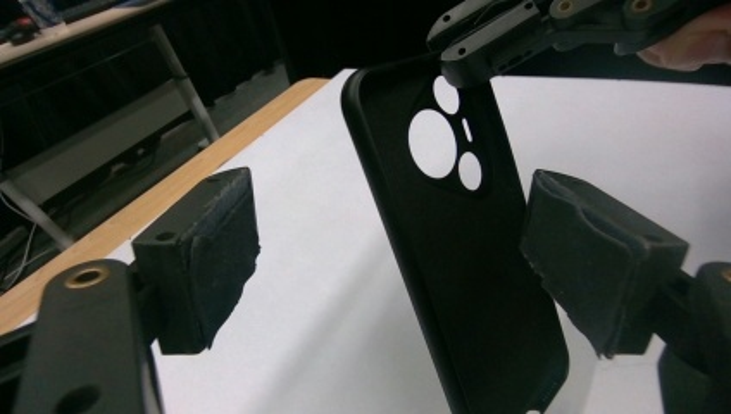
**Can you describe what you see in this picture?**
A black phone case is being held upright by a gripper over a white surface with a wooden edge, with my two dark gripper fingers on either side of it.

**How far do you reckon the surface at (x=647, y=121) is from the case near (x=457, y=259)? A rough figure will do. Answer in a sentence.**
The distance from the surface at (x=647, y=121) to the case near (x=457, y=259) is 34 cm.

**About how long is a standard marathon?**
About 42 kilometres, or 26 miles.

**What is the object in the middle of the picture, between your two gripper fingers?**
It is a black phone case with cutouts for the camera.

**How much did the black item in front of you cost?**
I can't tell its price from the photo.

